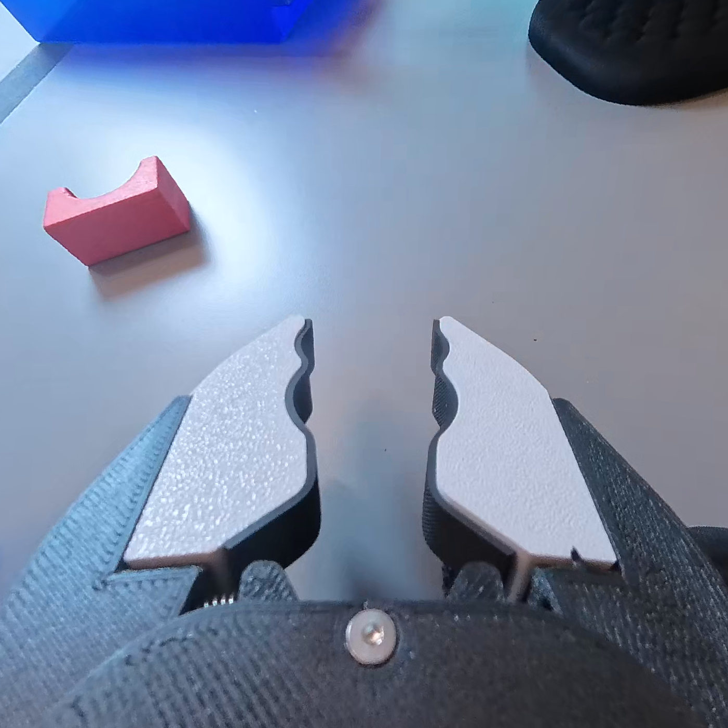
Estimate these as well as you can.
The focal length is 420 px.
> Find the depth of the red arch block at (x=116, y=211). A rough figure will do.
About 0.21 m.
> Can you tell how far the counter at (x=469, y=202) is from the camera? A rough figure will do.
I'd say 0.20 m.
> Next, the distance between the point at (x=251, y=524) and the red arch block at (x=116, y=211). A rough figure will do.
Looks like 0.20 m.
